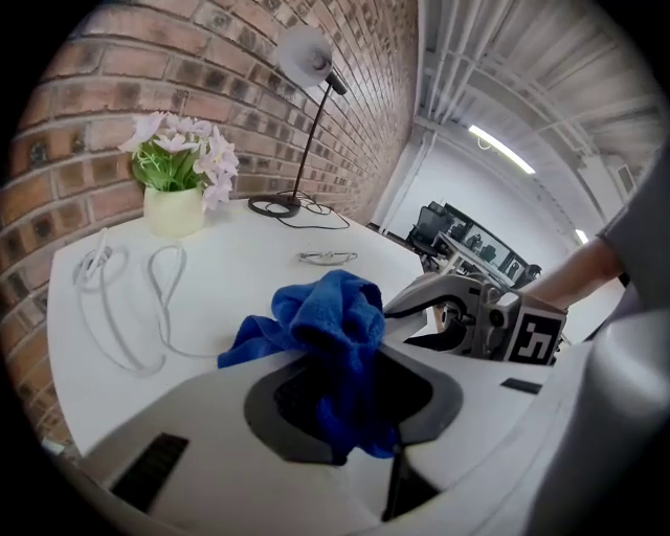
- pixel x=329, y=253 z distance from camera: 0.329 metres
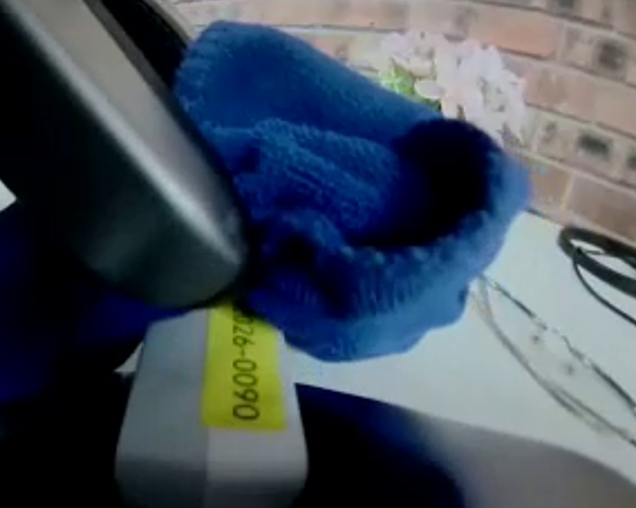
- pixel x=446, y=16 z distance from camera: 0.422 metres
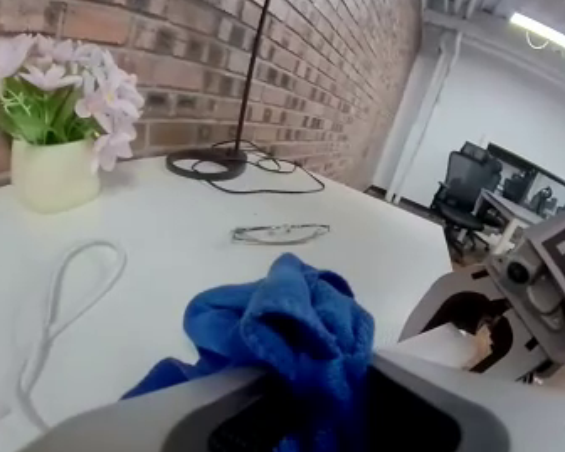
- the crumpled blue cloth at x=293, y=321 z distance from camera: 0.092 metres
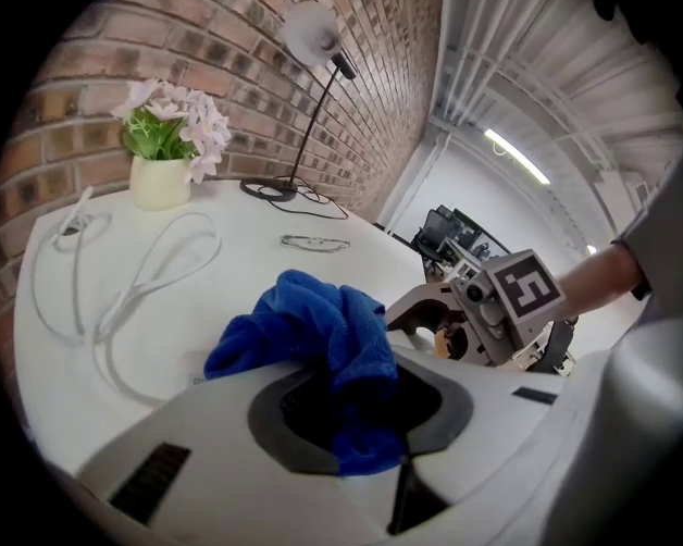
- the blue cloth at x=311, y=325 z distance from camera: 0.098 metres
